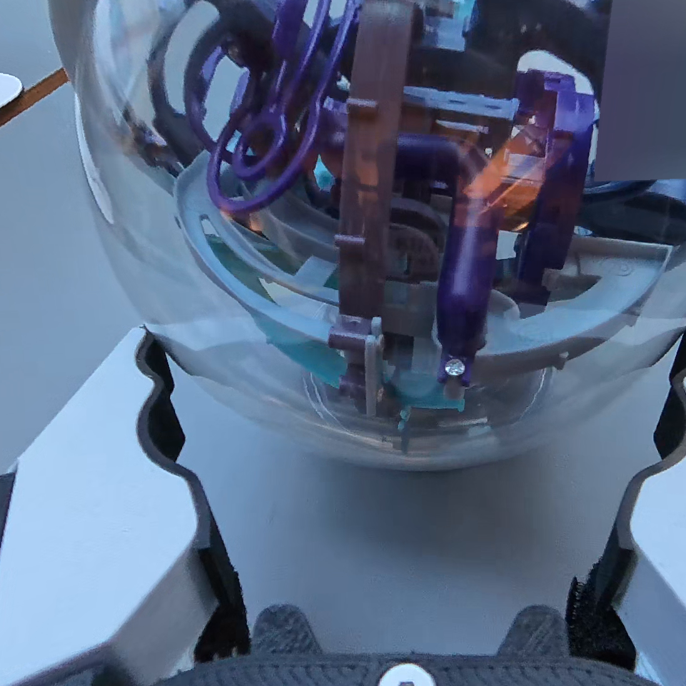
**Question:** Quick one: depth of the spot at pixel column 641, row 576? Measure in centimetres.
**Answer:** about 6.0 cm

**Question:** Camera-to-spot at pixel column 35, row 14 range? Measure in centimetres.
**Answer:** about 49.9 cm

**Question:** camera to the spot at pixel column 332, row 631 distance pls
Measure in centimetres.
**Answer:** about 16.1 cm

